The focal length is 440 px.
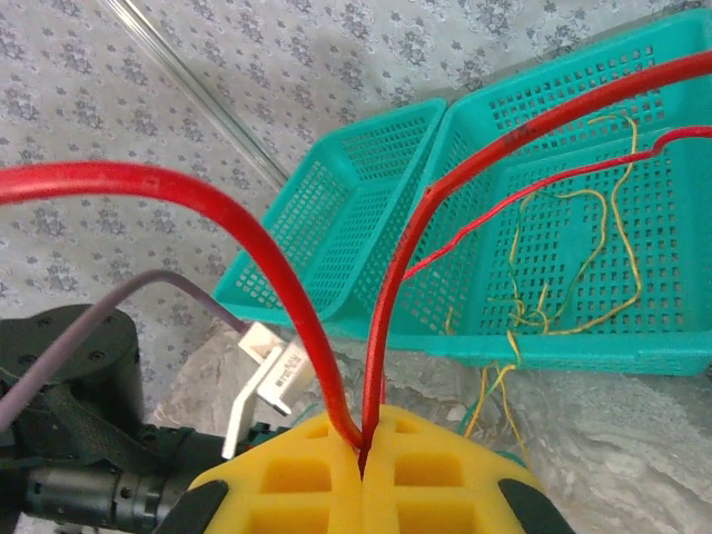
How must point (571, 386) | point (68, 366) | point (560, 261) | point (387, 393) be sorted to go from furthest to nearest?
point (387, 393)
point (560, 261)
point (571, 386)
point (68, 366)

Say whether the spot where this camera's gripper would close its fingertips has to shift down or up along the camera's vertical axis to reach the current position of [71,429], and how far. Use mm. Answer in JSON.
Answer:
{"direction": "down", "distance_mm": 38}

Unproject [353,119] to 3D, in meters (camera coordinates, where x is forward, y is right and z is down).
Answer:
(0.730, -0.007, -0.249)

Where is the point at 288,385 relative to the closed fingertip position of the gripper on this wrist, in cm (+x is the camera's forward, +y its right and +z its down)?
(15.2, -4.0, 3.1)

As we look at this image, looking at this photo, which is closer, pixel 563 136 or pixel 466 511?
pixel 466 511

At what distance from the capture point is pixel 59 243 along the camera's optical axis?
2.182 feet

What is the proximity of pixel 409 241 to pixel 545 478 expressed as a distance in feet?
1.044

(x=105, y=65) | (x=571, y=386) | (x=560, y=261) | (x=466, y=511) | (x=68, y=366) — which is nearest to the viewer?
(x=466, y=511)

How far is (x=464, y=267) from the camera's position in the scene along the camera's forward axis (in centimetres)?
46.9

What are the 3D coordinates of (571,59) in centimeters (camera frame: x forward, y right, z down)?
(44.8, 22.2, -21.7)

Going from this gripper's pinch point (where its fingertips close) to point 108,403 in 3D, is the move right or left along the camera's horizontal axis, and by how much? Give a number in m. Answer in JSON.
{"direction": "left", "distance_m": 0.118}

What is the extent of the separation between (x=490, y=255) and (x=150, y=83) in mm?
662

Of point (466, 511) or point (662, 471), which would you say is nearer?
point (466, 511)

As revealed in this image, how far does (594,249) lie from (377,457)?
412 mm

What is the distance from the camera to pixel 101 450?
8.15 inches

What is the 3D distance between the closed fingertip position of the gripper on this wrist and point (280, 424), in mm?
459

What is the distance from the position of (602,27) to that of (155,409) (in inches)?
31.77

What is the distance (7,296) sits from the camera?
24.38 inches

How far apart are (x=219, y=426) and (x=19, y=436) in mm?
403

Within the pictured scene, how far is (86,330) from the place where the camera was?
0.203 m

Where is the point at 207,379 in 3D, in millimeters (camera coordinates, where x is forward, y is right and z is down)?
(669, -232, 174)

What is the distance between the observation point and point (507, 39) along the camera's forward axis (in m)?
0.512

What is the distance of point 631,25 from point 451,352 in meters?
0.402

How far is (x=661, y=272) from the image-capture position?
1.194 ft

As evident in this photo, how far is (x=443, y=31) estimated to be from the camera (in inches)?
21.19

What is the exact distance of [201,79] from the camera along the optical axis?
804mm

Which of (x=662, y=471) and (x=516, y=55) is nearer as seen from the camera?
(x=662, y=471)
